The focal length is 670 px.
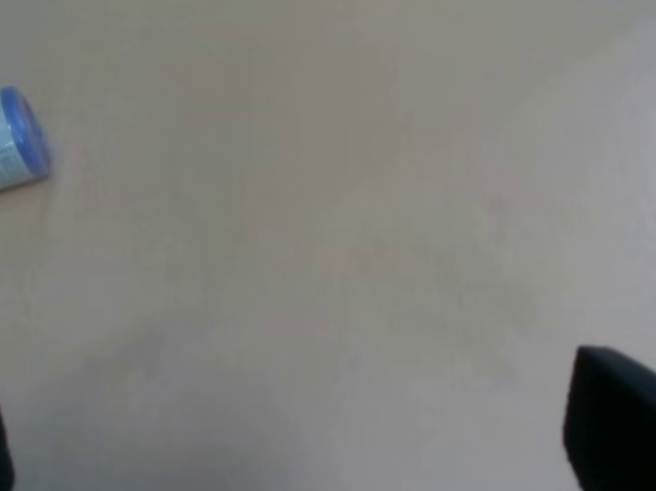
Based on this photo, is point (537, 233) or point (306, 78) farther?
point (306, 78)

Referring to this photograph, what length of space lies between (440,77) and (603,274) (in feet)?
0.69

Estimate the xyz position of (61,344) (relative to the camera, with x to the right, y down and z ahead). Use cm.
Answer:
(-16.5, 6.1, 41.7)

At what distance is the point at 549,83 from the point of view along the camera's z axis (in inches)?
21.33

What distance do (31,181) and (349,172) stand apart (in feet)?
0.76

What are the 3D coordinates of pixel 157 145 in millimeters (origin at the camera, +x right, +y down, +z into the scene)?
(-129, -76, 511)

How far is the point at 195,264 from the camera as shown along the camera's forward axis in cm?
44.9

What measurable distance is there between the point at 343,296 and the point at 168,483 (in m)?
0.15

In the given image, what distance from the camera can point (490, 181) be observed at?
48.5 centimetres

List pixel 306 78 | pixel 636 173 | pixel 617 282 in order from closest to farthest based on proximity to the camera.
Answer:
pixel 617 282 → pixel 636 173 → pixel 306 78

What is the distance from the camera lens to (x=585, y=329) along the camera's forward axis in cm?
41.6

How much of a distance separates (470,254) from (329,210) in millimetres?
102

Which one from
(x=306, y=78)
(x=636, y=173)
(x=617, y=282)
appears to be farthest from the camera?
(x=306, y=78)

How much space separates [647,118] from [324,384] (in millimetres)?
329

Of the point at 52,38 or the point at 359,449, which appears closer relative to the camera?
the point at 359,449

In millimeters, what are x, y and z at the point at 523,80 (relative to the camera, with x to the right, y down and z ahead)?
(158, -134, 545)

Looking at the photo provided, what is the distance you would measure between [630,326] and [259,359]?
230 millimetres

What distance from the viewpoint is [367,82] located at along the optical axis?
547mm

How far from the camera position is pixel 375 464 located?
37.0 centimetres

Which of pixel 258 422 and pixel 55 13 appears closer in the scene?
pixel 258 422

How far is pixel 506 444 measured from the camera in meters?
0.38

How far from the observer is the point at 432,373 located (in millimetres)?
400

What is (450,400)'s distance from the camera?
1.281 feet
